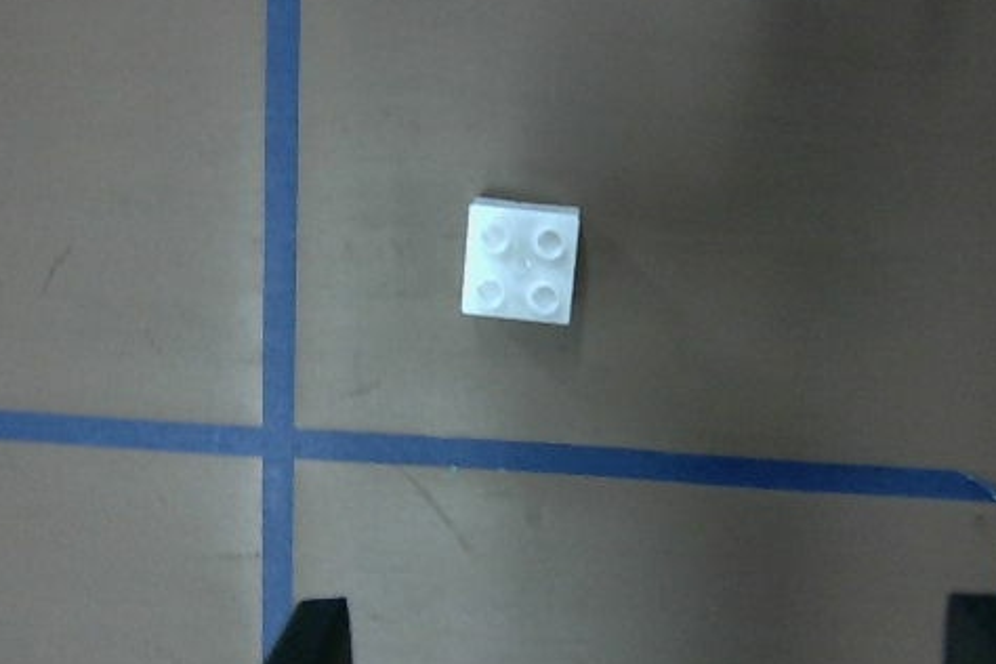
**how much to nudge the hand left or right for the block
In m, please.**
Left 0.029 metres.

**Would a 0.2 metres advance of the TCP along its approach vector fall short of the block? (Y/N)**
N.

